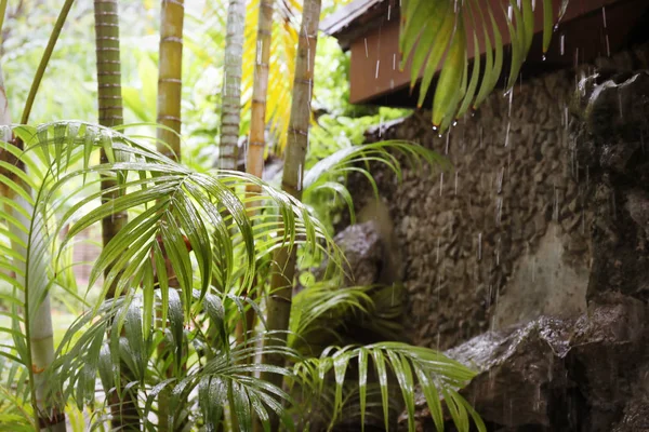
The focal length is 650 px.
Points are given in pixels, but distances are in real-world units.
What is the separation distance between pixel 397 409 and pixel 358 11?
1.86 m

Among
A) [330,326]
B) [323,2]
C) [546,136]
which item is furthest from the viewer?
[323,2]

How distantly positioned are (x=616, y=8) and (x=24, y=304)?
1985mm

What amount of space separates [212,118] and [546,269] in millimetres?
3503

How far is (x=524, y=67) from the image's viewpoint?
2766 millimetres

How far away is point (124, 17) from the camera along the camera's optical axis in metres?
10.6

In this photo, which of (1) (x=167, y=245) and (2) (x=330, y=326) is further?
(2) (x=330, y=326)

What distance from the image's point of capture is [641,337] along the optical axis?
208cm

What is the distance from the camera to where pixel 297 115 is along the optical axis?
7.00ft

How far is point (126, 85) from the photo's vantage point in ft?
22.0

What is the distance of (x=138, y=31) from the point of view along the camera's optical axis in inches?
426

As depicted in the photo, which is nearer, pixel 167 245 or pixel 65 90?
pixel 167 245

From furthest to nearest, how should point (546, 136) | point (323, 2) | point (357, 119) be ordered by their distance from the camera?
point (323, 2)
point (357, 119)
point (546, 136)

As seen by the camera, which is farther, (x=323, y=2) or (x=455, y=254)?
(x=323, y=2)

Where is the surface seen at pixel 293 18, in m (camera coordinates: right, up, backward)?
(-0.16, 1.01, -3.34)

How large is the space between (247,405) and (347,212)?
260 centimetres

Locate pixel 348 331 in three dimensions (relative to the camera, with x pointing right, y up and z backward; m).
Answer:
(0.13, -0.62, -3.53)

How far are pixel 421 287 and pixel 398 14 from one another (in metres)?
1.46

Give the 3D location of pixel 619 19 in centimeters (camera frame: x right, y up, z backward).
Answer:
(98, 65, -216)

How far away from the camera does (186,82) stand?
20.6ft

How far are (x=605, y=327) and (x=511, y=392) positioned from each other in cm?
41

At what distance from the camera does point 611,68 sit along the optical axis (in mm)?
2221

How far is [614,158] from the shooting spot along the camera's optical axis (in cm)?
207
